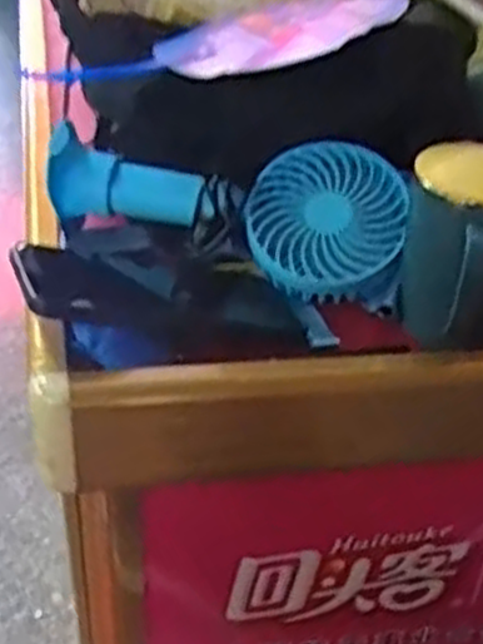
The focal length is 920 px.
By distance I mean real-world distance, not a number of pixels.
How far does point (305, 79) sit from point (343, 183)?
0.213 ft

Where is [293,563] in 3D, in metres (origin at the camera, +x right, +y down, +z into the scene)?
(0.033, 0.155, 0.576)

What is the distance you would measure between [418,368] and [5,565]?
871 mm

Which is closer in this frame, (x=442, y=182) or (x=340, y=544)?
(x=442, y=182)

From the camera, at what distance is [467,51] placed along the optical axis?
0.654 m

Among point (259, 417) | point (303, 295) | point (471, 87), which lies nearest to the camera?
point (259, 417)

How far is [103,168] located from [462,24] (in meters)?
0.259

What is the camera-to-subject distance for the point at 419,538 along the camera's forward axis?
0.585m

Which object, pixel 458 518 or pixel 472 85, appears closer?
pixel 458 518

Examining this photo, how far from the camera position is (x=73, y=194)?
0.600 metres

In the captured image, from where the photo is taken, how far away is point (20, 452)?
1.341m

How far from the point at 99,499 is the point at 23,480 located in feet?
2.754

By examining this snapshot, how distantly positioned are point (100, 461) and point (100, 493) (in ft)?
0.078

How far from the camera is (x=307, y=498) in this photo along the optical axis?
1.797ft

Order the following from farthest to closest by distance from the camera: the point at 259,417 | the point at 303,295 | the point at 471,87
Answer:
the point at 471,87 > the point at 303,295 > the point at 259,417

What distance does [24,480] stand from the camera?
1300 millimetres

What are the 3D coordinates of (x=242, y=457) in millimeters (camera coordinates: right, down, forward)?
(0, 77, 515)

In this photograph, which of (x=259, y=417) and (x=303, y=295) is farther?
(x=303, y=295)

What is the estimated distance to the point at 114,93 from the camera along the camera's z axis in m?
0.617

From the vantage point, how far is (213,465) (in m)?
0.512

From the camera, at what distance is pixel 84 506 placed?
0.504 m

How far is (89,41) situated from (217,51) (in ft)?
0.302

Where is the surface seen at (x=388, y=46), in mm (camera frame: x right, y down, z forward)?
(90, -165, 580)
